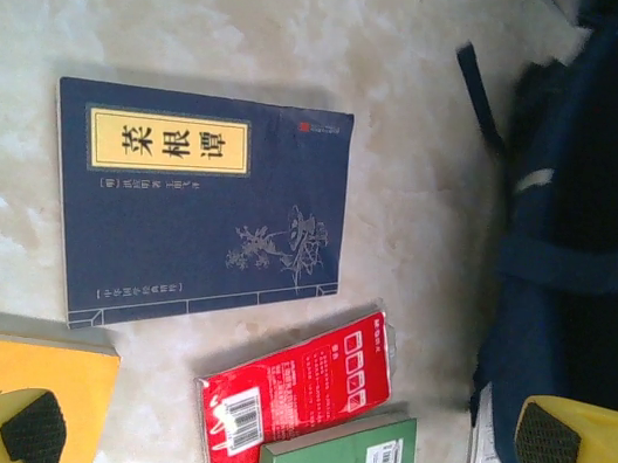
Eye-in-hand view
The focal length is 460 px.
Prompt: How much further from the lens than pixel 171,39 is pixel 524,143, in inches? Just the number.
Response: 8.4

Prompt: Camera-to-pixel 67,457 range, in inches? Just the number.
Response: 8.9

Prompt: Would pixel 285,32 be more than 6 inches from the camera in this shot?
Response: yep

Prompt: Pixel 395,212 is how far from the camera, in inches? Just the number.
Response: 15.3

Prompt: Which one's nearer, pixel 183,142 or pixel 16,386?
Response: pixel 16,386

